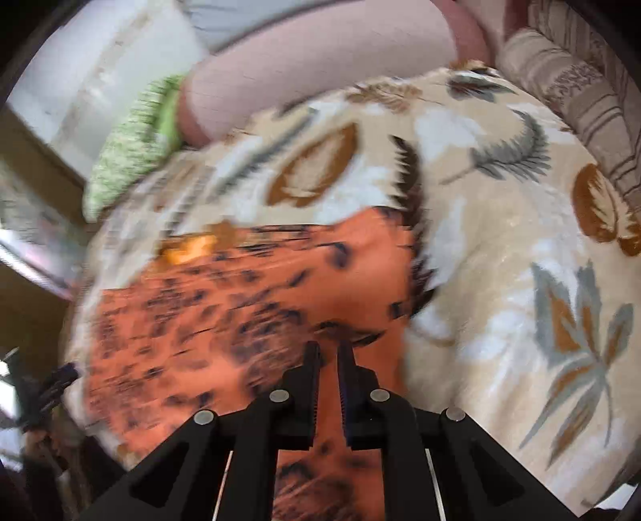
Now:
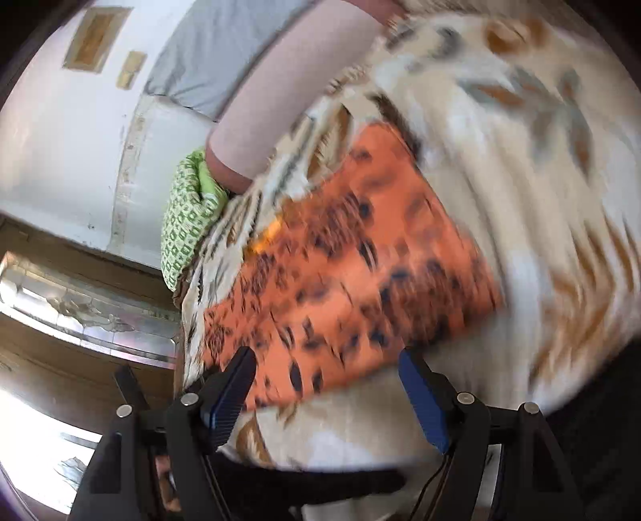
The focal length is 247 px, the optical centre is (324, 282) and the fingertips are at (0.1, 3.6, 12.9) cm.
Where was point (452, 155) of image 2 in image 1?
[460, 360]
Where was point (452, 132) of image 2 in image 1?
[480, 346]
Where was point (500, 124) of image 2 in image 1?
[535, 372]
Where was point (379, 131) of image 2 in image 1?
[384, 230]
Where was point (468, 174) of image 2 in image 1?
[460, 393]
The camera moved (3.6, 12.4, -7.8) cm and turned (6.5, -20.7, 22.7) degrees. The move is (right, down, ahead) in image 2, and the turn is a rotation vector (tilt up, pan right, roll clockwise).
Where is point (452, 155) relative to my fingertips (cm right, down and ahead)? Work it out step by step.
In image 1: (460, 360)
Lens distortion: noticeable, but triangulation still works here
Without the rotation = (460, 360) rotated by (-6.5, 20.7, -22.7) degrees = (661, 321)
Disparity in x = 661 - 452 = 209 px
Pixels from centre = 661 - 324 = 337 px
Depth = (focal length * move right - pixels from centre * move ahead) / disparity = (247 * 3.6 - 337 * (-7.8)) / 209 = (889.2 - (-2628.6)) / 209 = 3517.8 / 209 = 16.8 cm
Right of the camera ≈ 10.8 cm
Down from the camera ≈ -10.7 cm
Offset = (right, down, depth) - fingertips = (10.8, -10.7, 16.8) - (0.1, 3.6, 12.9) = (10.7, -14.3, 3.9) cm
Would closing now pinch that exact spot? no
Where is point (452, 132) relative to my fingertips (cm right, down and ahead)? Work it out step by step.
In image 1: (480, 346)
Lens distortion: noticeable, but triangulation still works here
Without the rotation = (480, 346) rotated by (-6.5, 20.7, -22.7) degrees = (687, 291)
Disparity in x = 687 - 452 = 235 px
Pixels from centre = 687 - 324 = 363 px
Depth = (focal length * move right - pixels from centre * move ahead) / disparity = (247 * 3.6 - 363 * (-7.8)) / 235 = (889.2 - (-2831.4)) / 235 = 3720.6 / 235 = 15.8 cm
Right of the camera ≈ 10.6 cm
Down from the camera ≈ -12.5 cm
Offset = (right, down, depth) - fingertips = (10.6, -12.5, 15.8) - (0.1, 3.6, 12.9) = (10.5, -16.1, 2.9) cm
Would closing now pinch that exact spot? no
